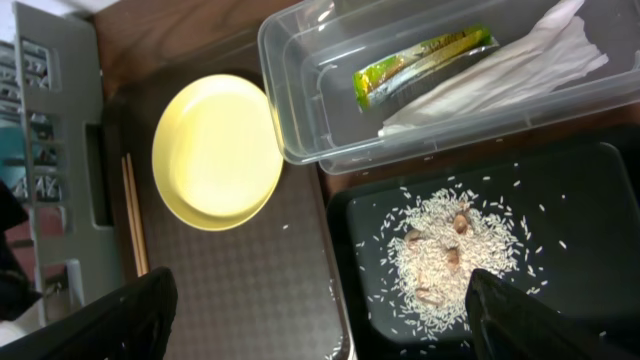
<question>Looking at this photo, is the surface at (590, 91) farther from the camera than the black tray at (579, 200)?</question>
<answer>no</answer>
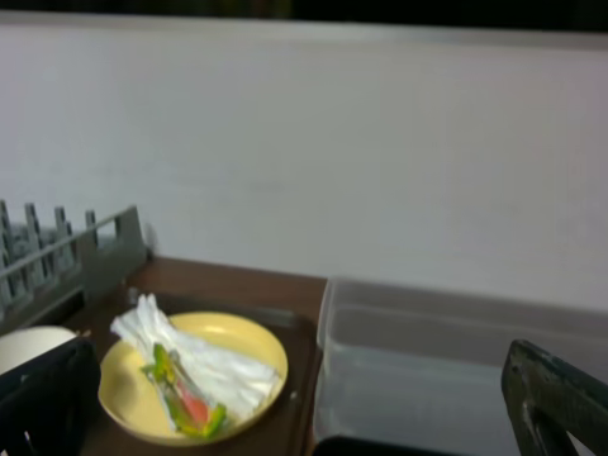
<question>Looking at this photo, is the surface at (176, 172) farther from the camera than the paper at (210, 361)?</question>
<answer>yes</answer>
